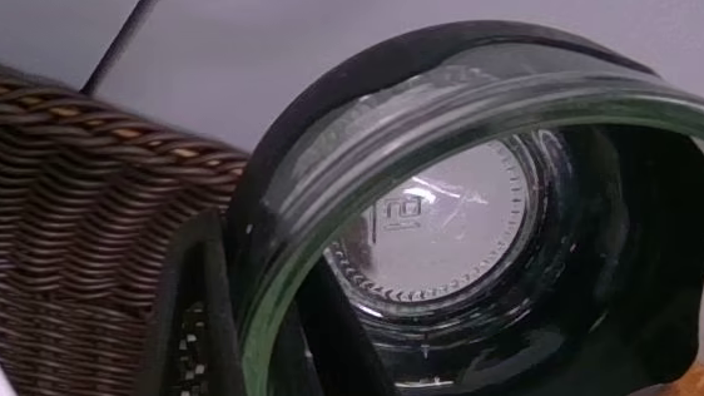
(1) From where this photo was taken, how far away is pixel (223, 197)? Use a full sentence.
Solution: The camera is separated from pixel (223, 197) by 27.3 cm.
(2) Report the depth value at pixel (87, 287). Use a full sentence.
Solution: The distance between the lens and pixel (87, 287) is 30.7 cm.
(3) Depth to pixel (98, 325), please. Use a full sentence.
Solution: The estimated depth of pixel (98, 325) from the camera is 31.0 cm.
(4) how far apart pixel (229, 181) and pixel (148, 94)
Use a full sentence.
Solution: The distance separating pixel (229, 181) and pixel (148, 94) is roughly 4.0 cm.
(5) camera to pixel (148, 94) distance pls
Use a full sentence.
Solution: Pixel (148, 94) appears at a camera distance of 25.0 cm.
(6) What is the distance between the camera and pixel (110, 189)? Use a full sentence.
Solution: The range from the camera to pixel (110, 189) is 26.5 cm.
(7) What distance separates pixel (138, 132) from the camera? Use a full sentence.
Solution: The distance between the camera and pixel (138, 132) comes out to 25.2 cm.
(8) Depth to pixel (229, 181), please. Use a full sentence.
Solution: Pixel (229, 181) lies at roughly 26.8 cm from the camera.
